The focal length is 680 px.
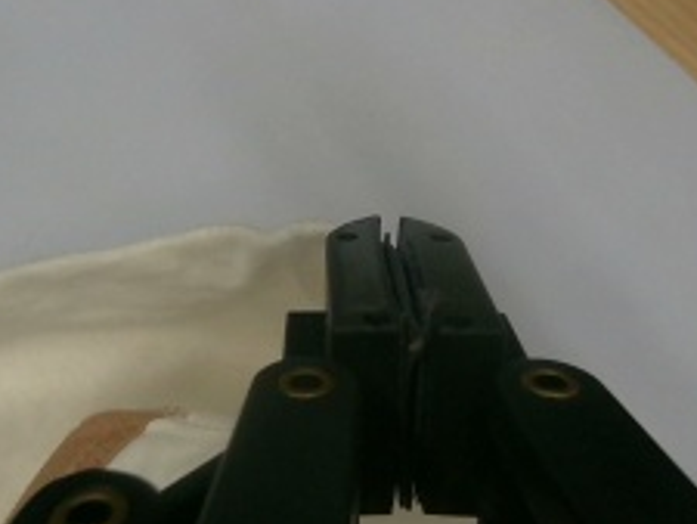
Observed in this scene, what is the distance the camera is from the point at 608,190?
0.227m

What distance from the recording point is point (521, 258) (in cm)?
21.3

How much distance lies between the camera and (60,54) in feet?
0.758

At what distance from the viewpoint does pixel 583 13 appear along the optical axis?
264 millimetres

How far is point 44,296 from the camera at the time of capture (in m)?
0.181

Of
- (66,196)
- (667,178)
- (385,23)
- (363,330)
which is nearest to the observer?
(363,330)

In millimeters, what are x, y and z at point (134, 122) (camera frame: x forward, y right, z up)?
(222, -72, 47)

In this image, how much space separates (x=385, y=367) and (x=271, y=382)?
14 mm

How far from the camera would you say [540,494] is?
6.2 centimetres

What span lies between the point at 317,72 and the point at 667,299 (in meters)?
0.137

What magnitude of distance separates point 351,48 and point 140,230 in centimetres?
10.3

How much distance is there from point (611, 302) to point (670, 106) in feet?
0.283

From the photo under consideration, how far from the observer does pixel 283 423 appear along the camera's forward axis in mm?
67

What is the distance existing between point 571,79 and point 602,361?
10.7 cm

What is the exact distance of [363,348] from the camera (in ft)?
0.261

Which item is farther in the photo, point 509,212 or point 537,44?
point 537,44

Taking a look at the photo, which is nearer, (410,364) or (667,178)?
(410,364)

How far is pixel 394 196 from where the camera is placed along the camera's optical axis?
0.218 m

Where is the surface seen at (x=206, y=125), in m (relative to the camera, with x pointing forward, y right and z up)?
(0.224, -0.048, 0.046)

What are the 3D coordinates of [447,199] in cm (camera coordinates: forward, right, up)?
(22.0, 3.2, 2.0)

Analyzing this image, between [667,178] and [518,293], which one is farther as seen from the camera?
[667,178]

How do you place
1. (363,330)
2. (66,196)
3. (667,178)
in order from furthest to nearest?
(667,178) > (66,196) > (363,330)

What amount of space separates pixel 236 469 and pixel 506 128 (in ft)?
0.645
